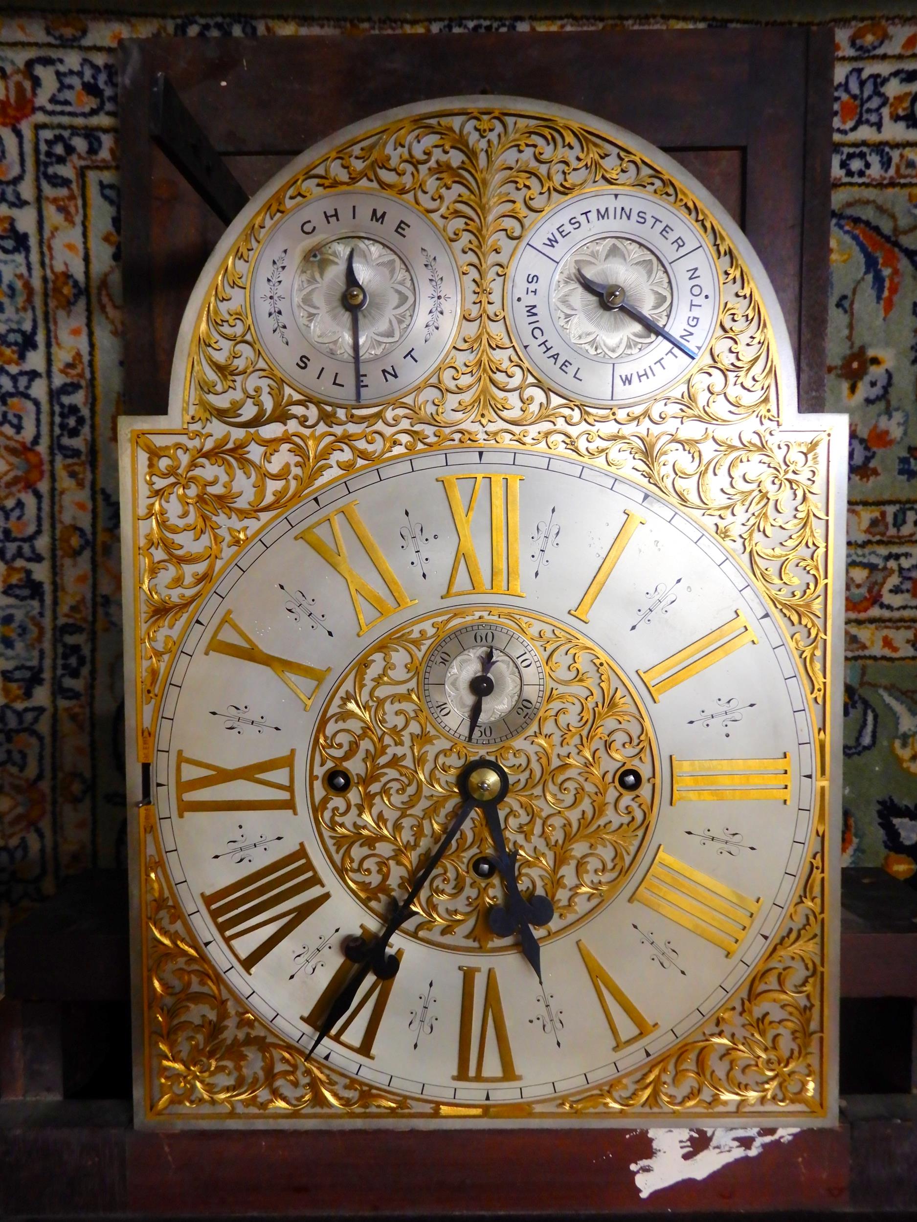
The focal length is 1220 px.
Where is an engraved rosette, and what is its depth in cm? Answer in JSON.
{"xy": [595, 314], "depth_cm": 57.2}
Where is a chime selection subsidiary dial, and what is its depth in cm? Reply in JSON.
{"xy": [614, 296], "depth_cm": 56.5}
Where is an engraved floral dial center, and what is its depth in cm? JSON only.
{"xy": [434, 751], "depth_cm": 57.8}
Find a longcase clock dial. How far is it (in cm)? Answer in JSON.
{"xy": [480, 648], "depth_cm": 57.5}
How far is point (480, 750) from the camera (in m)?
0.577
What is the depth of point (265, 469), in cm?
57.9
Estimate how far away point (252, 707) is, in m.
0.579
